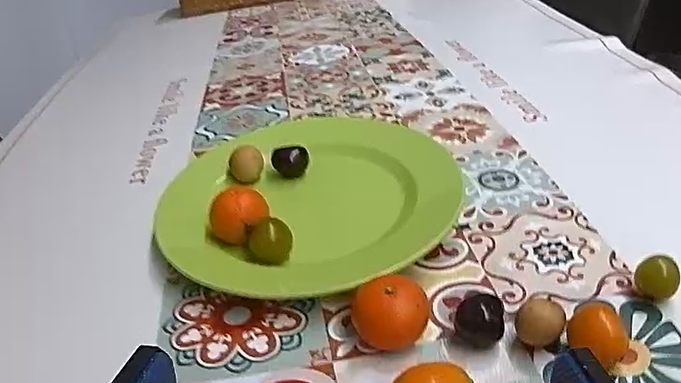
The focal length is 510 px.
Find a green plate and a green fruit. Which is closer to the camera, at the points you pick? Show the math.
Green plate: at (369, 221), depth ≈ 34.5 cm
Green fruit: at (657, 274), depth ≈ 25.7 cm
Comparison: 25.7 < 34.5
Closer: green fruit
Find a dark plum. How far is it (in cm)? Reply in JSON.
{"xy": [289, 160], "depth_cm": 38.7}
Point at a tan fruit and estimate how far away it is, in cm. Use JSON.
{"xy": [246, 162], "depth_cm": 38.6}
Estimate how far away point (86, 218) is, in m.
0.387
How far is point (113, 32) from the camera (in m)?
1.002
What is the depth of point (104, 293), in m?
0.310
